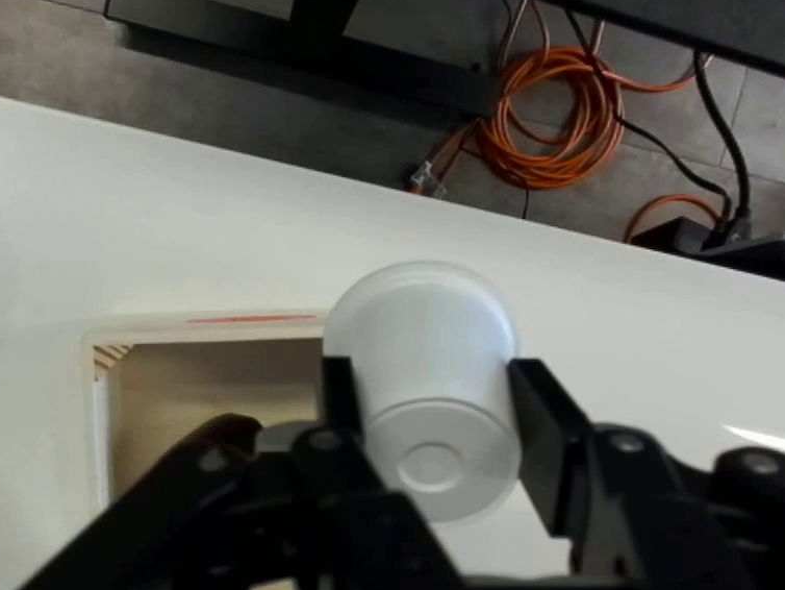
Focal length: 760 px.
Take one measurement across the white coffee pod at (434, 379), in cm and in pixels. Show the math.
Physical size ≈ 5.8 cm
Opposite edges: (386, 267), (491, 509)
Apparent size = √((491 − 386)² + (509 − 267)²) = 264 px
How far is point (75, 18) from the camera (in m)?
1.098
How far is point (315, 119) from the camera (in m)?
1.128
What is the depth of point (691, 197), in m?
1.147
